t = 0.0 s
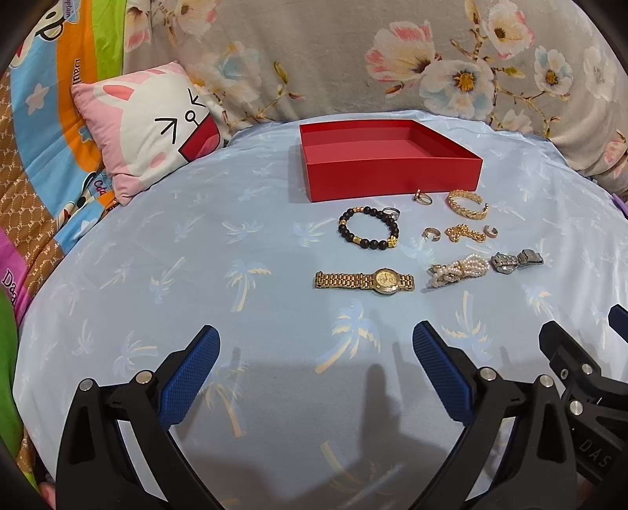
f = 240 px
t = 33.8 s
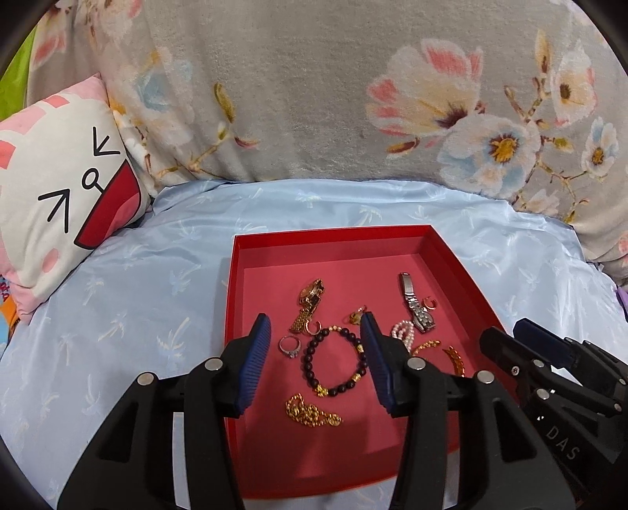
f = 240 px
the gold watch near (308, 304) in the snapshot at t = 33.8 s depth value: 23.7 cm.
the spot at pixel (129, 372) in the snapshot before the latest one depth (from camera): 12.9 cm.
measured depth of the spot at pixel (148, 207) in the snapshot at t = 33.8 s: 43.7 cm.
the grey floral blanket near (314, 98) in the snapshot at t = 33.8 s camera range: 29.8 cm.
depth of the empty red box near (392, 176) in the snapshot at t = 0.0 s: 26.5 cm.
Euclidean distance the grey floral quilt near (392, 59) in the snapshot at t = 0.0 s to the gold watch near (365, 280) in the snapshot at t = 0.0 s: 56.7 cm.
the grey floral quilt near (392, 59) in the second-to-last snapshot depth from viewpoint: 41.8 cm.
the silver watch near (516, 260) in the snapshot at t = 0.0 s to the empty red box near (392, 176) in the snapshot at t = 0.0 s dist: 16.9 cm.
